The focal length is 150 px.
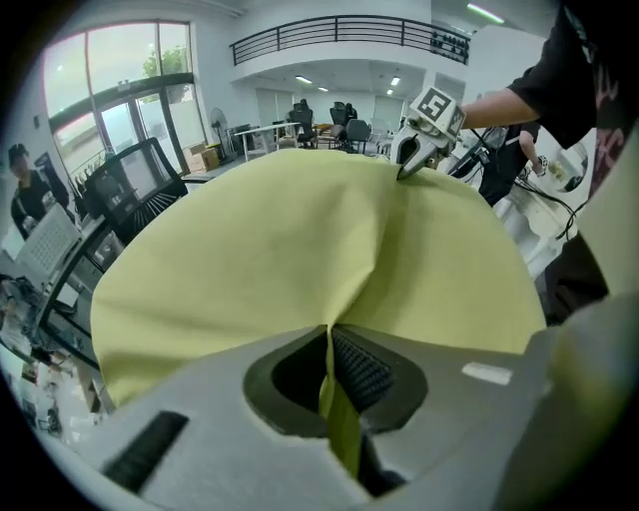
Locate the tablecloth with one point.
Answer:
(299, 240)

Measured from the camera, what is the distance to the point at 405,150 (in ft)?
0.96

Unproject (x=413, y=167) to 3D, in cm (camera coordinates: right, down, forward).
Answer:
(18.1, -17.4, 25.7)

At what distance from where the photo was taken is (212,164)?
2.87 meters

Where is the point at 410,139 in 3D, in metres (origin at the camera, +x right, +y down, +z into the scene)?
(0.183, -0.242, 0.250)

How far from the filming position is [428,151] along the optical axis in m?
0.22

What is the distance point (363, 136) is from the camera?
8.065ft

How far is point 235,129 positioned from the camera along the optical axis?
3051mm

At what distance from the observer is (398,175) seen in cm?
28.9

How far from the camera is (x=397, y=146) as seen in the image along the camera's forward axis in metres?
0.28

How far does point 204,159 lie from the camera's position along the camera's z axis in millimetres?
2618

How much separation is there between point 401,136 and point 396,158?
5.1 centimetres
